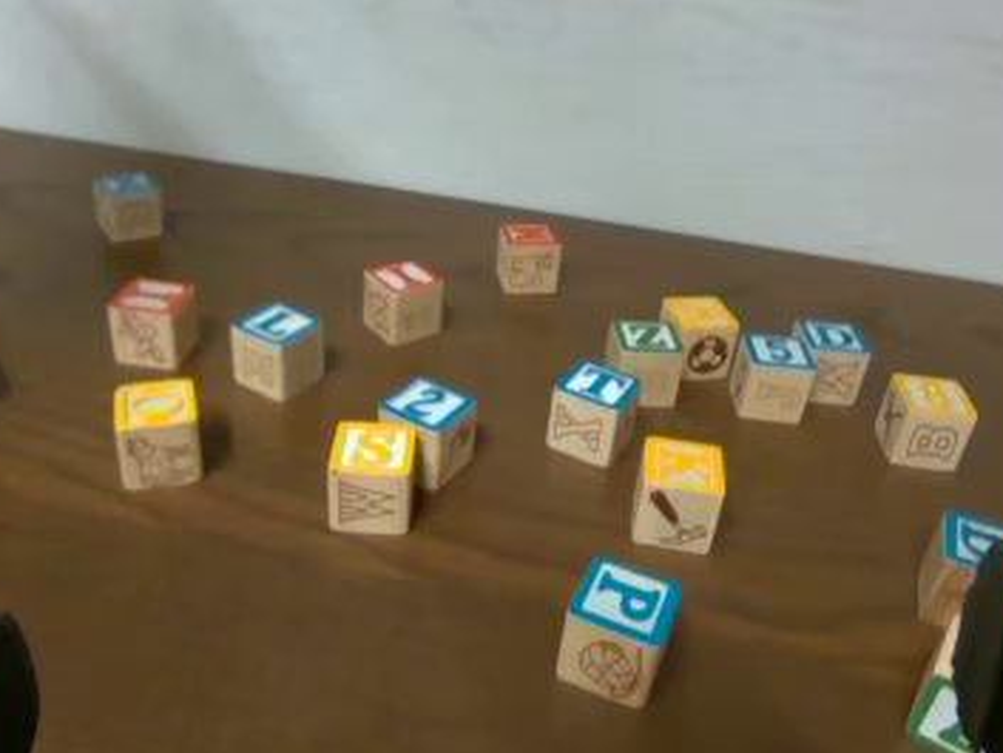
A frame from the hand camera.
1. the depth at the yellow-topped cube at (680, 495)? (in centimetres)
34.1 cm.
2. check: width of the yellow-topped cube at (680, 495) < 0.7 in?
No.
